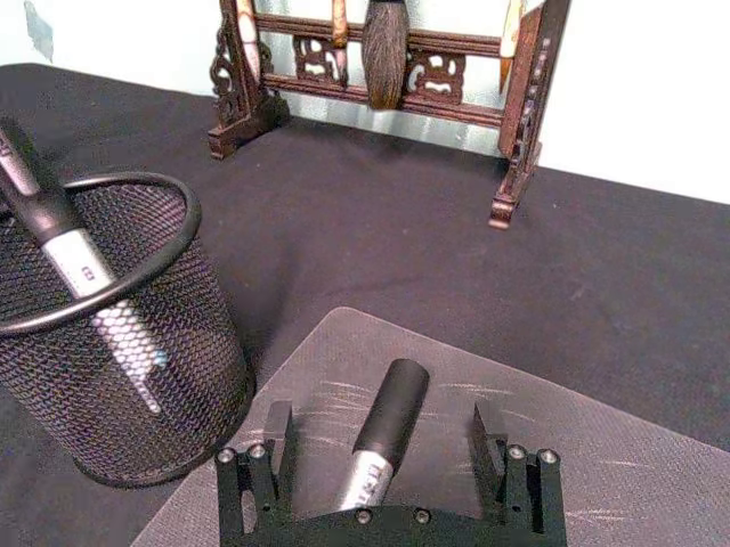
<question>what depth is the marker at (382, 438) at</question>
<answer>About 17.4 cm</answer>
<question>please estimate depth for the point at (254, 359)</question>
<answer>About 22.8 cm</answer>
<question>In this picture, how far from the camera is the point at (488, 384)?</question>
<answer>About 21.0 cm</answer>
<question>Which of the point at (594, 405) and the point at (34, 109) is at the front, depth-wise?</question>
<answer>The point at (594, 405)</answer>
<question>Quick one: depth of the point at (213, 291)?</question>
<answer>About 17.4 cm</answer>
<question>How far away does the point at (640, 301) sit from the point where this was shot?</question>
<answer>About 24.7 cm</answer>
